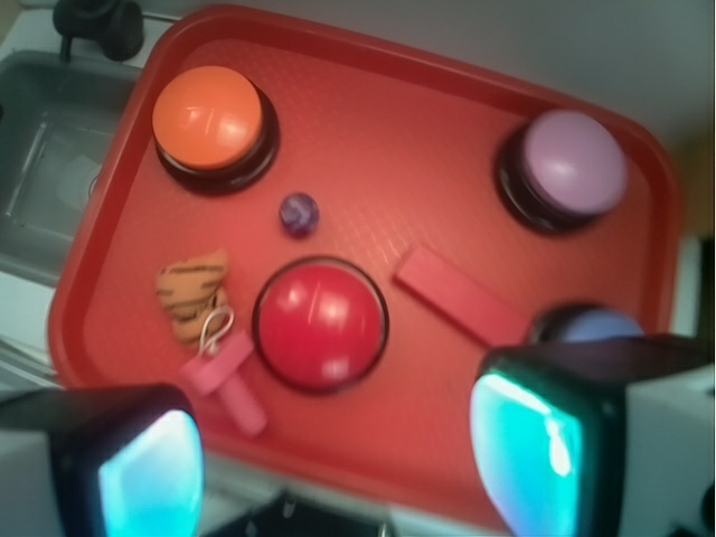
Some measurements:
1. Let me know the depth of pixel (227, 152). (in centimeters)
22.5 cm
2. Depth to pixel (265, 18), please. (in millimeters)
259 mm
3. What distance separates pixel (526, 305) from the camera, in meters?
0.249 m
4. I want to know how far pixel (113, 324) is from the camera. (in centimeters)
23.8 cm
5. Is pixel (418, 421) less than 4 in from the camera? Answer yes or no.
no
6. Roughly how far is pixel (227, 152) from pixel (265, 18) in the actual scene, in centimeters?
11.8 cm
